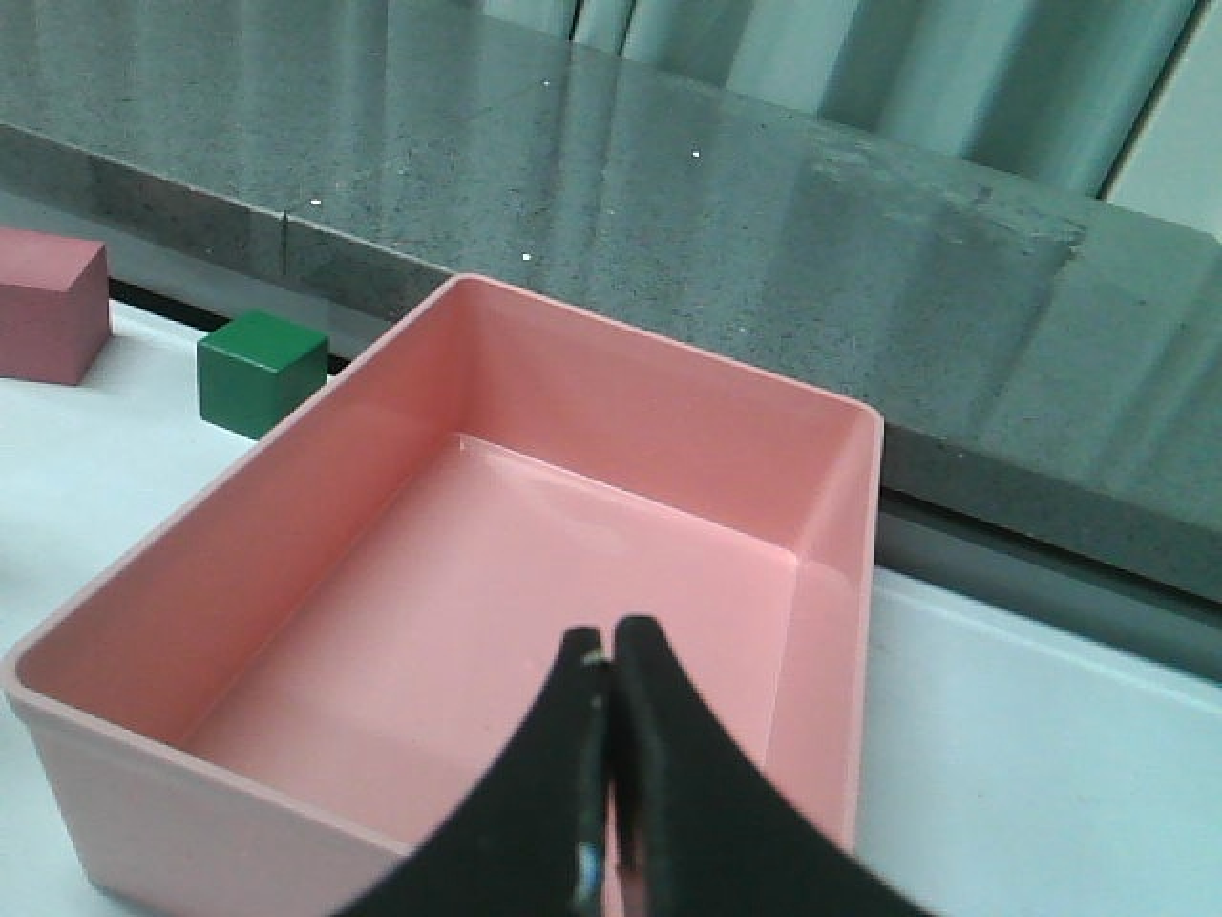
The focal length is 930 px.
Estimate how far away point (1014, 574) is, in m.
0.517
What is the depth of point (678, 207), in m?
0.694
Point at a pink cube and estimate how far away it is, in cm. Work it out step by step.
Location: (52, 276)
Endpoints: (55, 237), (55, 381)
Size in pixels = 381 - 237 = 144 px
Real size ≈ 8.0 cm
Depth = focal length * real size / size in pixels = 930 * 8.0 / 144 = 51.7 cm
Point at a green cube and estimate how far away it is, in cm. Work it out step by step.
Location: (260, 363)
Endpoints: (236, 430), (276, 318)
Size in pixels = sqrt((276 - 236)^2 + (430 - 318)^2) = 119 px
Real size ≈ 6.5 cm
Depth = focal length * real size / size in pixels = 930 * 6.5 / 119 = 50.8 cm
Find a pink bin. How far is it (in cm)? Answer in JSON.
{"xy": [264, 705], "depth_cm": 36.7}
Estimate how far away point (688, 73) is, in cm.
101.5
